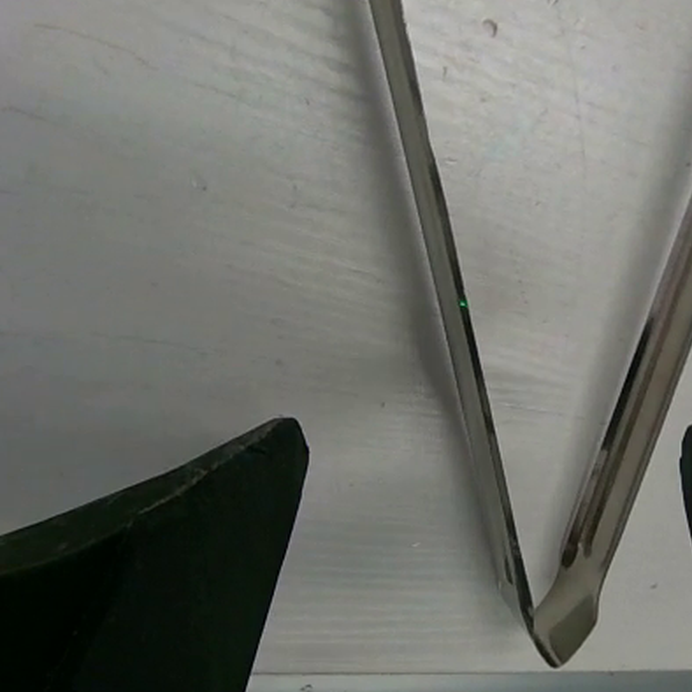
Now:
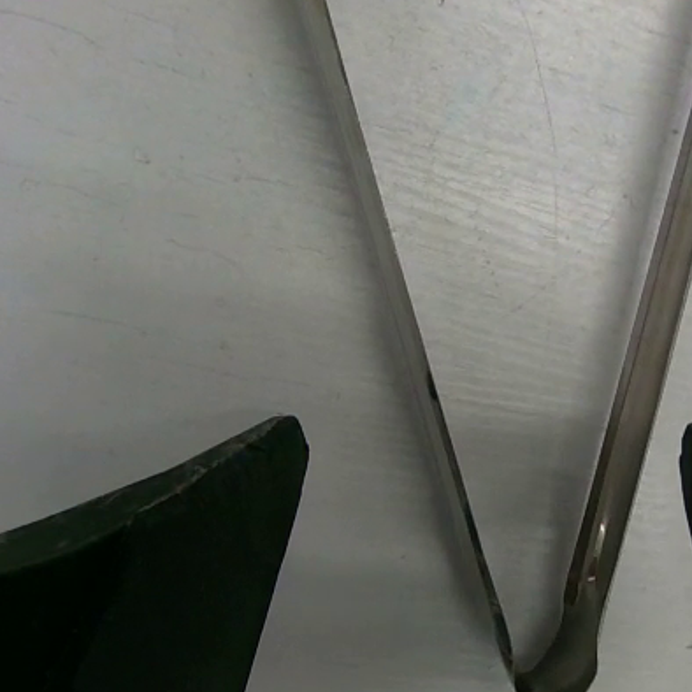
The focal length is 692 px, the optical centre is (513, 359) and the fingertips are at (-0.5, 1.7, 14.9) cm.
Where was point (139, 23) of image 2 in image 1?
[195, 44]
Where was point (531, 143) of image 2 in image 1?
[565, 174]
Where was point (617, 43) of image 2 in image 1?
[648, 80]
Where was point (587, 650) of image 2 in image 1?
[584, 604]
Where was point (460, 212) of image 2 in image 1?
[498, 237]
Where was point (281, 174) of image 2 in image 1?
[336, 202]
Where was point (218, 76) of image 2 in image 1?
[276, 102]
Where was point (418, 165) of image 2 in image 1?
[463, 193]
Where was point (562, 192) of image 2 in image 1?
[588, 220]
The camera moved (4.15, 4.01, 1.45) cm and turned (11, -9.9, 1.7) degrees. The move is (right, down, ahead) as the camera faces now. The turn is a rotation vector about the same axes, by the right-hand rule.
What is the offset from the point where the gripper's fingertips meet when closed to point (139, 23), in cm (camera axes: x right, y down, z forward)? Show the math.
In image 1: (195, 44)
Lens distortion: small
Corrected for the turn = (195, 44) rotated by (-11, 9.9, -1.7) degrees = (339, 213)
Disparity in x = 339 − 139 = 200 px
Pixels from centre = 339 − 513 = -174 px
Depth = (focal length × move right − pixels from centre × move ahead) / disparity = (692 × 4.15 − (-174) × 1.45) / 200 = (2871.8 − (-252.3)) / 200 = 3124.1 / 200 = 15.6 cm
Right of the camera ≈ -8.6 cm
Down from the camera ≈ -7.7 cm
From the fingertips = (right, down, depth) − fingertips = (-8.6, -7.7, 15.6) − (-0.5, 1.7, 14.9) = (-8.1, -9.4, 0.7) cm
Between the fingers? no
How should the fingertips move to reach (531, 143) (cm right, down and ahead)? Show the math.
In image 1: (565, 174)
Lens distortion: small
Corrected for the turn = (565, 174) rotated by (-11, 9.9, -1.7) degrees = (681, 305)
Disparity in y = 305 − 143 = 162 px
Pixels from centre = 305 − 359 = -54 px
Depth = (focal length × move down − pixels from centre × move ahead) / disparity = (692 × 4.01 − (-54) × 1.45) / 162 = (2774.92 − (-78.3)) / 162 = 2853.22 / 162 = 17.6 cm
Right of the camera = (x − centre x) × depth / focal length = (531 − 513) × 17.6 / 692 = 0.5 cm
Down from the camera = (y − centre y) × depth / focal length = (143 − 359) × 17.6 / 692 = -5.5 cm
From the fingertips = (right, down, depth) − fingertips = (0.5, -5.5, 17.6) − (-0.5, 1.7, 14.9) = (1.0, -7.2, 2.7) cm
Between the fingers? no
